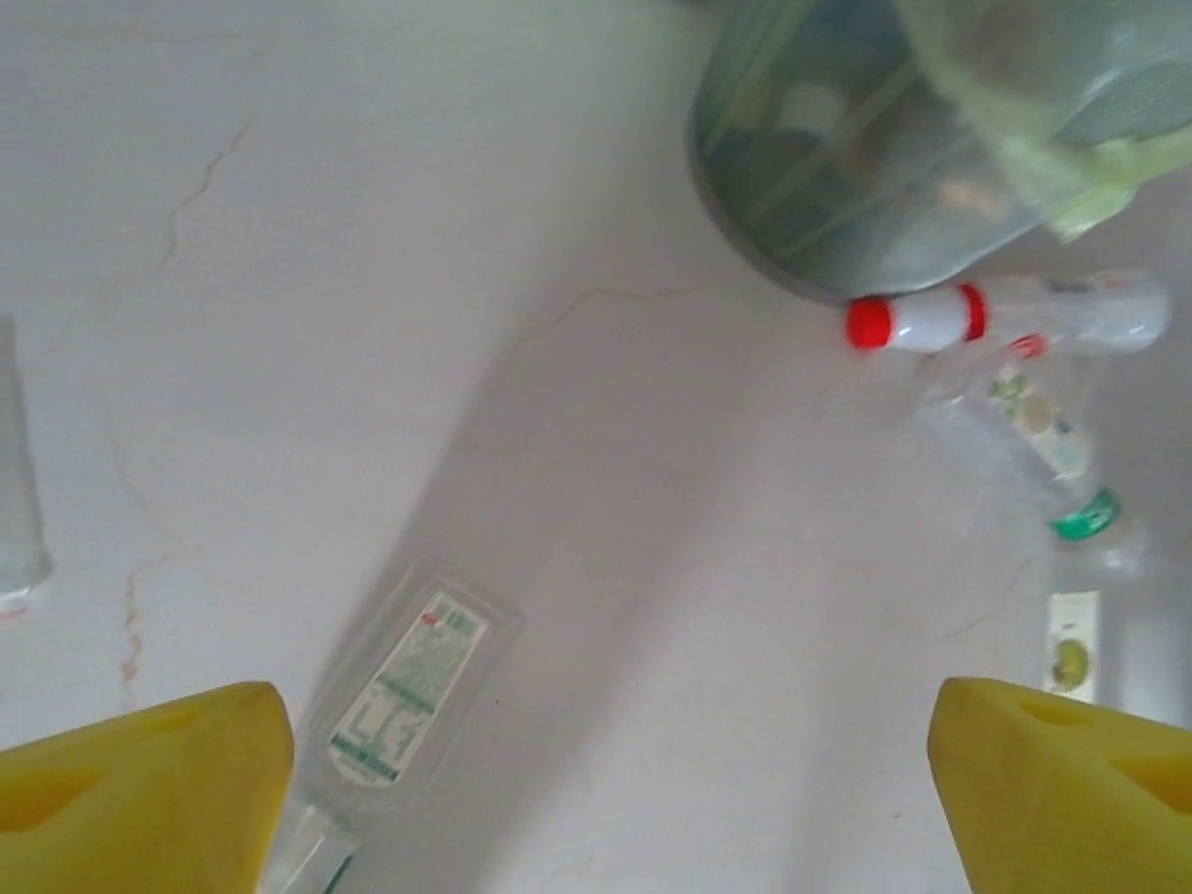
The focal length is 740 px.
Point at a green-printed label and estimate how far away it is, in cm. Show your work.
Pixel: (375, 744)
Edges: (377, 673), (437, 714)
Size in the image = √((437 - 377)² + (714 - 673)²) = 73 px
Actual size ≈ 2.9 cm
Depth = focal length × actual size / size in the image = 740 × 2.9 / 73 = 29.4 cm
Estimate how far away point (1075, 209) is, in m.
0.309
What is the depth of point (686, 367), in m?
0.433
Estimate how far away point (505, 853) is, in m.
0.337
